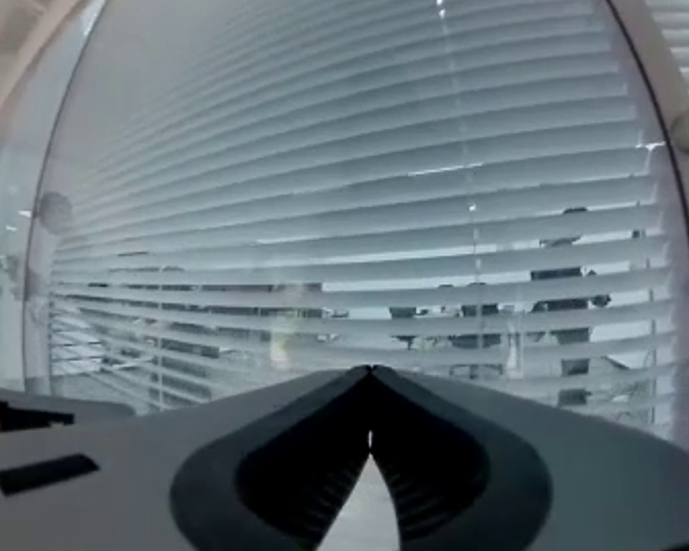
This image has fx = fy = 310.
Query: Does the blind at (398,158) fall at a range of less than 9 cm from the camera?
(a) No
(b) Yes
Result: (a)
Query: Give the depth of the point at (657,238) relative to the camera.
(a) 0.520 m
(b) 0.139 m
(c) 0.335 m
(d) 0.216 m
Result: (b)
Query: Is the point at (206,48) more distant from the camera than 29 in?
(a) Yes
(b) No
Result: (b)
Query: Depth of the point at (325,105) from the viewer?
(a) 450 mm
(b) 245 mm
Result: (b)
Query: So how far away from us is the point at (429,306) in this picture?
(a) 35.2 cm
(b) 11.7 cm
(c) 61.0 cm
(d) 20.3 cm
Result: (d)
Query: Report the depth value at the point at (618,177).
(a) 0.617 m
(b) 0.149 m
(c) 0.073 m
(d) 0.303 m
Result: (b)
